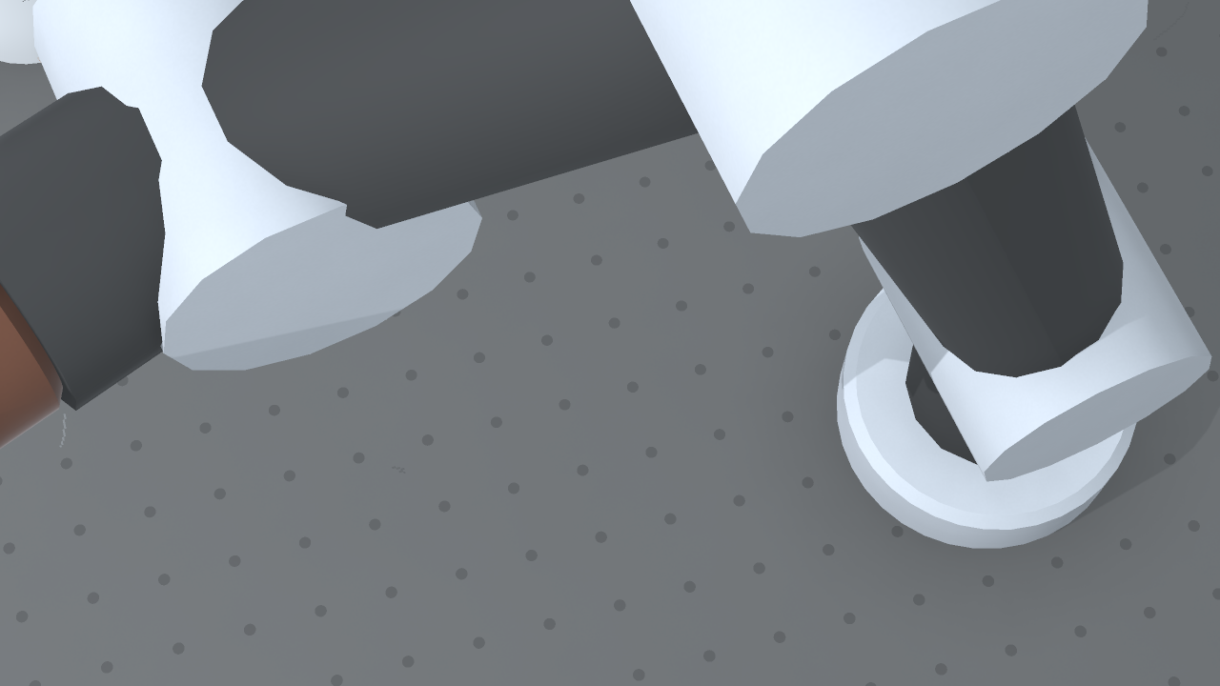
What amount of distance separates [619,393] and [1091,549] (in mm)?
175

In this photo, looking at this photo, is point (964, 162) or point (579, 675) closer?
point (964, 162)

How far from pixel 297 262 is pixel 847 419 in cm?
32.7

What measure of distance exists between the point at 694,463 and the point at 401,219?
1.100 feet

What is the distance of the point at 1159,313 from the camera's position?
2.202ft

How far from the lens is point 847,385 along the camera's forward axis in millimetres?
786

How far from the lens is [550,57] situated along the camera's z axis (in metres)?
0.414

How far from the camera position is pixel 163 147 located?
492 mm

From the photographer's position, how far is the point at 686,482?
809mm

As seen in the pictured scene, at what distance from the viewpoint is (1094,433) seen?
71.3 cm

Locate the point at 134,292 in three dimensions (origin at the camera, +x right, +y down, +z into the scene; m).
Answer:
(-0.102, -0.011, 0.492)

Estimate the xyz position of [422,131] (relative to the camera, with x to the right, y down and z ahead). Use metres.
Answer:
(-0.037, -0.041, 0.447)

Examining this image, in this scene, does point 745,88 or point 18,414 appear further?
point 18,414

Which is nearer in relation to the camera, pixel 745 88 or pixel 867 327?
pixel 745 88

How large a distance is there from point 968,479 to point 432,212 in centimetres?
32.0

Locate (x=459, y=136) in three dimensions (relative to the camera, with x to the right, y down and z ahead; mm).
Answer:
(-29, -40, 443)

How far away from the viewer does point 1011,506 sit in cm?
76.9

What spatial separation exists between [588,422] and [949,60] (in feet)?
1.523

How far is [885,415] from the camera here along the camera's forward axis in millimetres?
780

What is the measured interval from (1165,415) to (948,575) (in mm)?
99

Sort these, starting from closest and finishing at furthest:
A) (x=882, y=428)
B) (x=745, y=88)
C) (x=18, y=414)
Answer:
(x=745, y=88) → (x=18, y=414) → (x=882, y=428)

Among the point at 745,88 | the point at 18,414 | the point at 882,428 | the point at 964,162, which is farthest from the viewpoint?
the point at 882,428

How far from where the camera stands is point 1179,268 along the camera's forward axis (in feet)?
2.734
